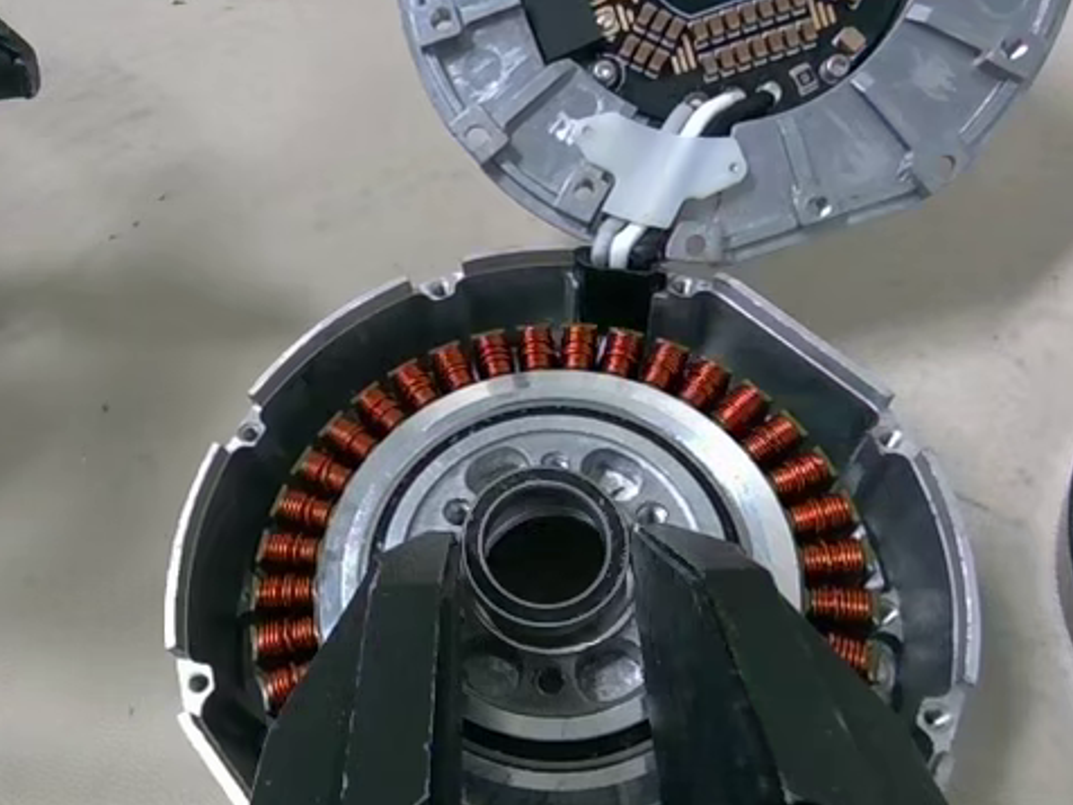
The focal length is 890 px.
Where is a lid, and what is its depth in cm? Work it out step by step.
Pixel: (591, 55)
Edge pixels: (429, 93), (1020, 93)
Span in the image = 1020 − 429 = 591 px
Physical span ≈ 8.1 cm
Distance = focal length × physical span / span in the image = 890 × 8.1 / 591 = 12.2 cm
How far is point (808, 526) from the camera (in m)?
0.110
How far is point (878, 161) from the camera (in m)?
0.121
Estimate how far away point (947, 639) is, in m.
0.100
